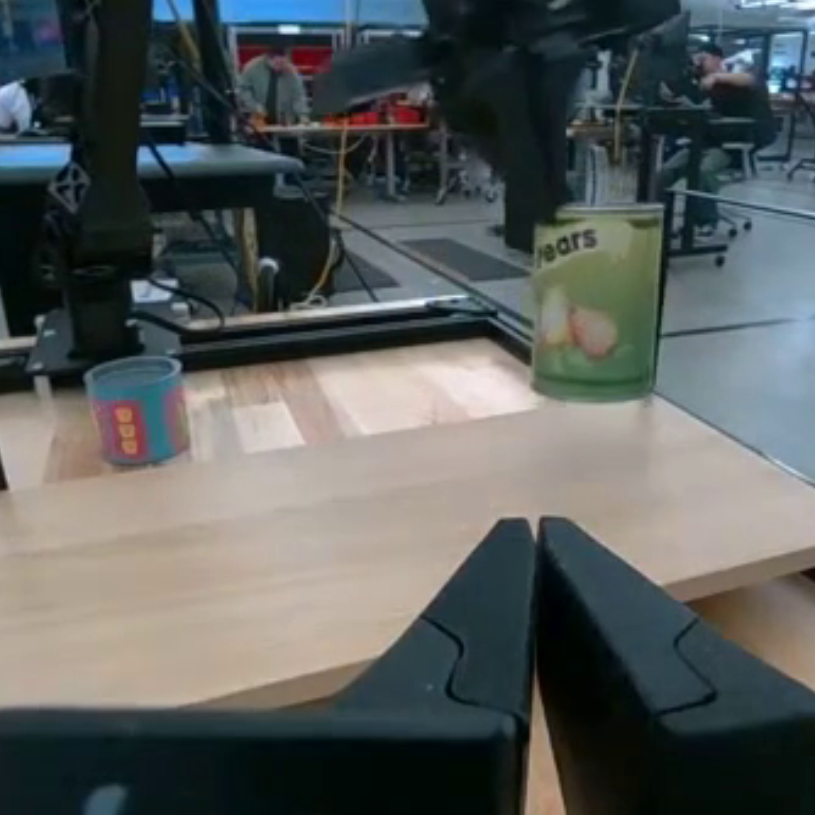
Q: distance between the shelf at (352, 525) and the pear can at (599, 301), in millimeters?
Straight line: 177 mm.

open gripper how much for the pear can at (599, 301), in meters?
About 0.069 m, judging by the image.

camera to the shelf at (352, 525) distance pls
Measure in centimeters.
36.9 cm from the camera.

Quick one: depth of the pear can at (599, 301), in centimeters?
42.3 cm or so.

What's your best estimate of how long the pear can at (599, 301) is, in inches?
Maybe 4.1 in.

